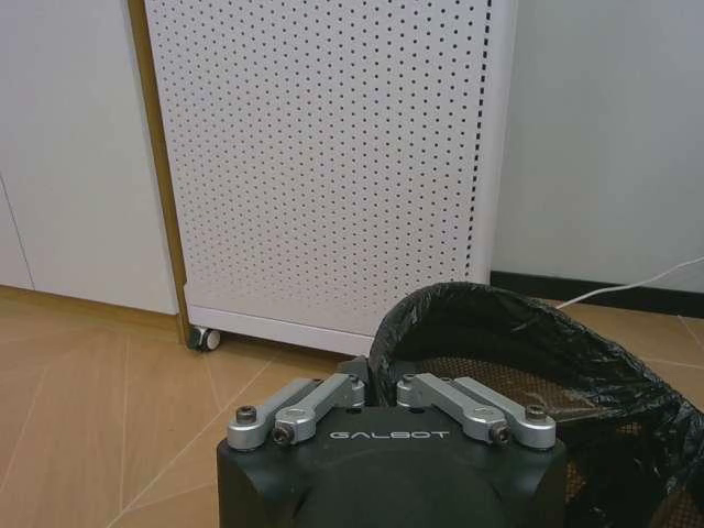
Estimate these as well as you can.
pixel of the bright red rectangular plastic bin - Bright red rectangular plastic bin not visible.
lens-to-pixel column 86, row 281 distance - 0.90 m.
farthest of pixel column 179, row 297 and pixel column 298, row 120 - Pixel column 179, row 297.
